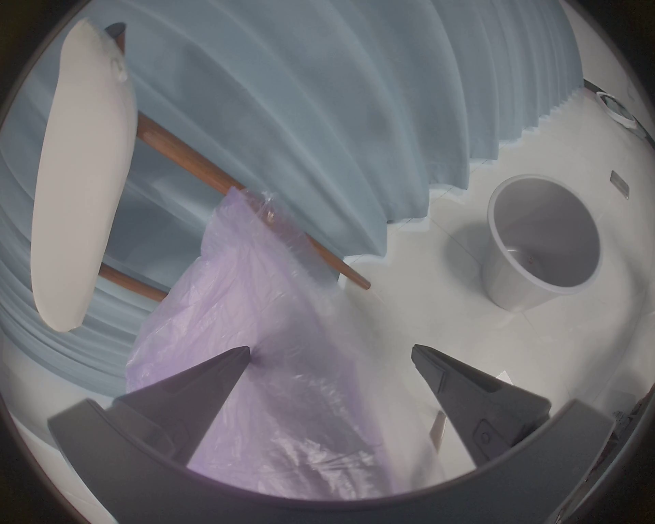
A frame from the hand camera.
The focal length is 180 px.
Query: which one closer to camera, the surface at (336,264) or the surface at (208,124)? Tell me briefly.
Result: Looks like the surface at (208,124).
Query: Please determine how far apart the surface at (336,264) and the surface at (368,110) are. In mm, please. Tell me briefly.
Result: It comes to 332mm.
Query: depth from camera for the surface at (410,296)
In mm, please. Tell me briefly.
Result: Somewhere near 469mm.
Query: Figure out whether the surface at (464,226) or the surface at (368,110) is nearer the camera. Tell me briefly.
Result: Looks like the surface at (368,110).
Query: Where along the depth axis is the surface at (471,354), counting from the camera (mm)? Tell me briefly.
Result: It's roughly 319mm from the lens.
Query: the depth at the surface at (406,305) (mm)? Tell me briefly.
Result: That's 466mm.
